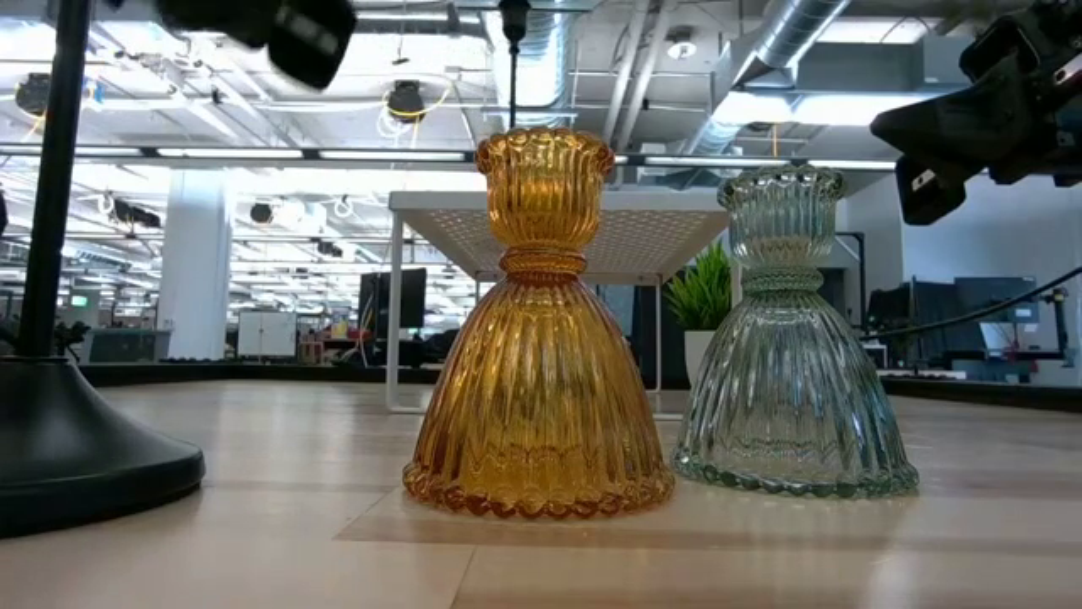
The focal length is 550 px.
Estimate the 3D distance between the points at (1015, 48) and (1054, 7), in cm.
2.8
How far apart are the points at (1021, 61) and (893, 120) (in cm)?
9.8
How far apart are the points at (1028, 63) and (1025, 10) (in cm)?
3.5
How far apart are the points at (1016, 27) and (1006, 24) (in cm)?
1.0
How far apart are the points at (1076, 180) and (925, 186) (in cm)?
8.6
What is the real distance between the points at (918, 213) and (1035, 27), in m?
0.13
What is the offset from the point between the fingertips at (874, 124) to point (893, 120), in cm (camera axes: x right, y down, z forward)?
0.8, 0.0, -0.7
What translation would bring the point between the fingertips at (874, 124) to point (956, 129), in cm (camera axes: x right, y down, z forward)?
3.9, 1.0, -2.0
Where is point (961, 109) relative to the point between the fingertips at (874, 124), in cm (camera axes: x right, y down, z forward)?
4.7, -0.5, -1.3
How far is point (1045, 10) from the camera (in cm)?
34.9
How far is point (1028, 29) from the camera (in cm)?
35.8
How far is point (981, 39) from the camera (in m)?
0.39
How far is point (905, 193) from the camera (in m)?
0.45
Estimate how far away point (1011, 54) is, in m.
0.37
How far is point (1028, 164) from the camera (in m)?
0.35
